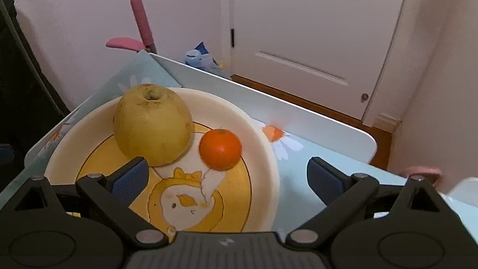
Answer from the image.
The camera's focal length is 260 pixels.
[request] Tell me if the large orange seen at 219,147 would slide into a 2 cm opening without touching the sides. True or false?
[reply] false
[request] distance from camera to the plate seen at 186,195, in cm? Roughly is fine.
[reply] 21
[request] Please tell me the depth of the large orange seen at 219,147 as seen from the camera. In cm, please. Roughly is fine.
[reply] 21
